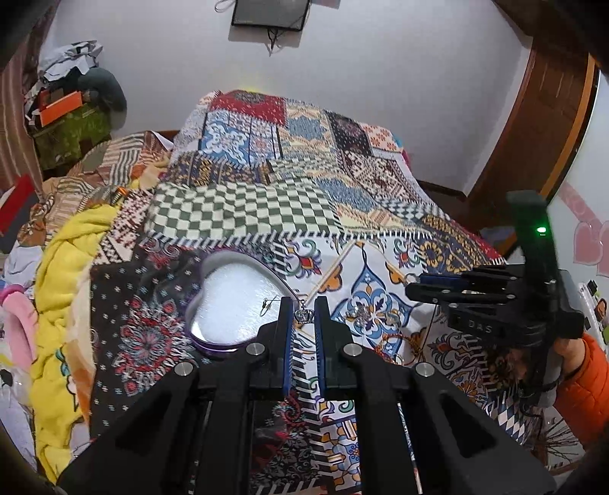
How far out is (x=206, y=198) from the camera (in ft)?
0.967

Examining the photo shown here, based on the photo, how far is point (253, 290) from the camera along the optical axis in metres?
0.214

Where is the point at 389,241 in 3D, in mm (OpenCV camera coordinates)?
(115, -6, 304)

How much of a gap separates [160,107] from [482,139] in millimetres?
2614

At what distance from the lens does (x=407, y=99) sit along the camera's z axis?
4.256ft

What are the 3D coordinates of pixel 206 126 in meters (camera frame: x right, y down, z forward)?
(-0.252, -0.303, 0.503)

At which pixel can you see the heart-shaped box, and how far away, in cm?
[236, 297], 20.6 cm

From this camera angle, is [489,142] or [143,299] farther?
[489,142]

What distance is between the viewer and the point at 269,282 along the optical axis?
221 mm

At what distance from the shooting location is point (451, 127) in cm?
146.4

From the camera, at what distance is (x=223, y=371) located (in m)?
0.066

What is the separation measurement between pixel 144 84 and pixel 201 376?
1687mm

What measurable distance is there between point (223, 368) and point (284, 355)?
0.023 m

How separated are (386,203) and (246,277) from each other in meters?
0.387

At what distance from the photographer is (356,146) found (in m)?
0.692

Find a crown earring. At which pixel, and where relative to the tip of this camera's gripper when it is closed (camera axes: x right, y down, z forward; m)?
(303,315), offset (-0.001, 0.036, 0.100)

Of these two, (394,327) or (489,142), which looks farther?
(489,142)

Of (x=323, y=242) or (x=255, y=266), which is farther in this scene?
(x=323, y=242)

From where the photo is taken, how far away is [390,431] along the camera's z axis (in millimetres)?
43
